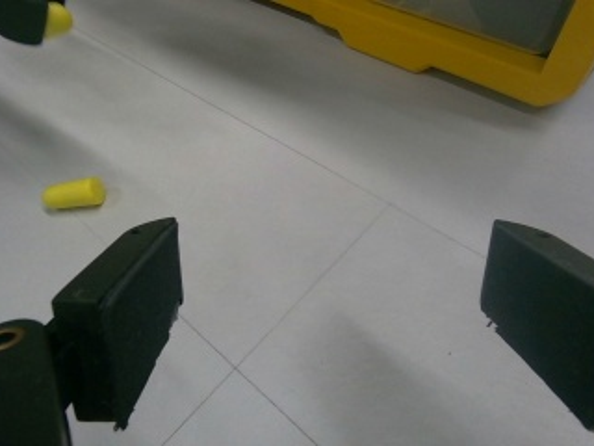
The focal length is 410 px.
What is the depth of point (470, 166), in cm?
18.6
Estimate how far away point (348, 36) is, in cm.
24.5
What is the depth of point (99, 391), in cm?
6.5
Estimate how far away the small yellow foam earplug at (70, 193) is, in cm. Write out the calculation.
True size ≈ 2.5 cm
Edges: (43, 197), (104, 190)
Apparent size = √((104 - 43)² + (197 - 190)²) = 61 px
Depth = focal length · true size / apparent size = 410 · 2.5 / 61 = 16.8 cm
